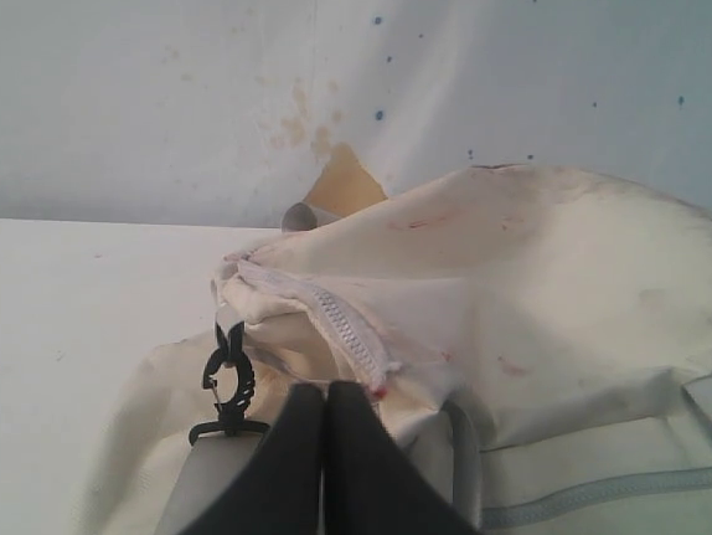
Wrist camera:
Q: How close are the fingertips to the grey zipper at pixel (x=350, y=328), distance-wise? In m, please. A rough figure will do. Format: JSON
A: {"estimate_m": 0.16}
